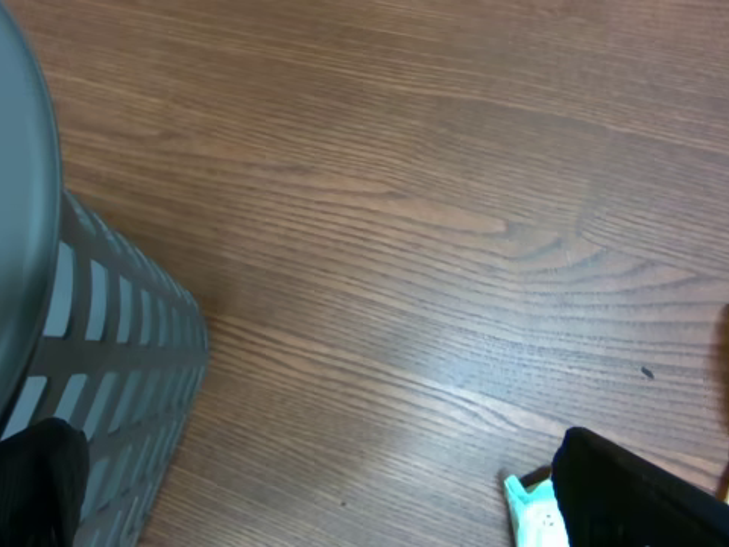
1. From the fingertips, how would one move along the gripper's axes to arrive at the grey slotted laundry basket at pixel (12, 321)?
Left: 50 millimetres / up: 29 millimetres / back: 1 millimetre.
